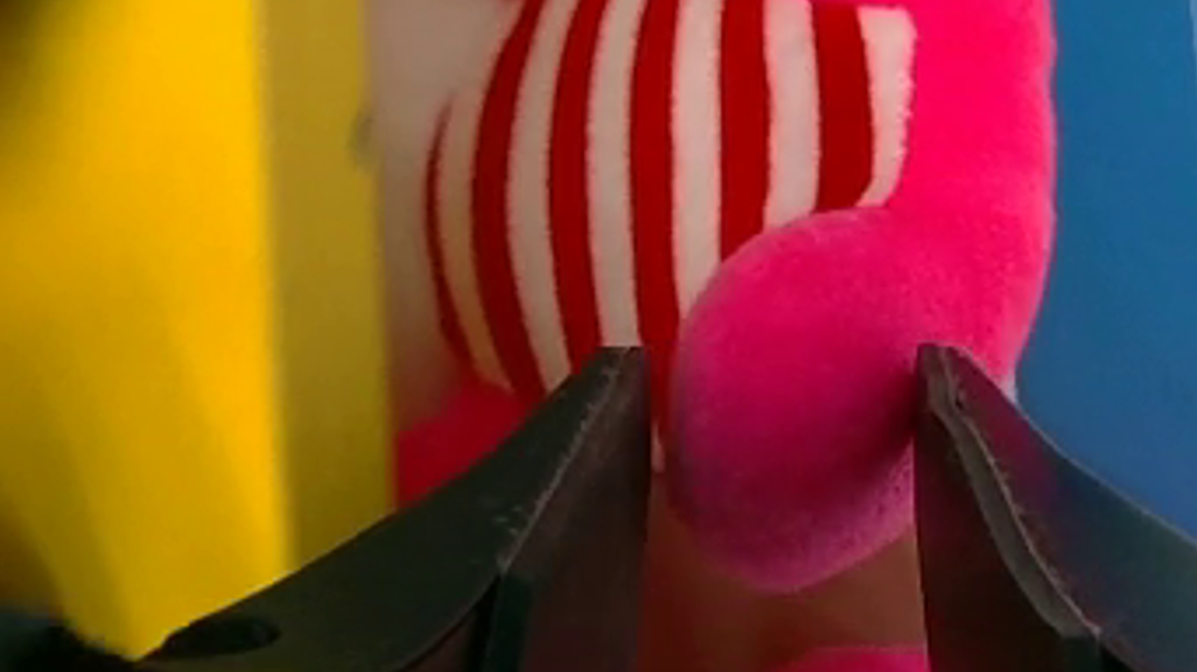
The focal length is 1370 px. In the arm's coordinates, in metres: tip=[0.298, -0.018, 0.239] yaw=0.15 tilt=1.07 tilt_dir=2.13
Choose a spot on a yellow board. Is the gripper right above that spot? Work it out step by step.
Yellow board: at (75, 278)
Where the gripper would land: (775, 384)
Gap right in the picture ≈ -0.047 m
Gap up in the picture ≈ 0.011 m
Picture right, in the arm's axes = (cos(yaw), sin(yaw)) = (cos(0.15), sin(0.15)) = (0.989, 0.149)
Picture up, in the arm's axes = (-sin(yaw), cos(yaw)) = (-0.149, 0.989)
Move = gap right · picture right + gap up · picture up = -0.047 · (0.989, 0.149) + 0.011 · (-0.149, 0.989) = (-0.048, 0.004) m
Target = tip + move = (0.298, -0.018) + (-0.048, 0.004) = (0.250, -0.014) m
Length of the move = √((-0.048)² + 0.004²) = 0.048 m
Lined up (within 0.02 m)? 0.048 ≥ 0.02, so no
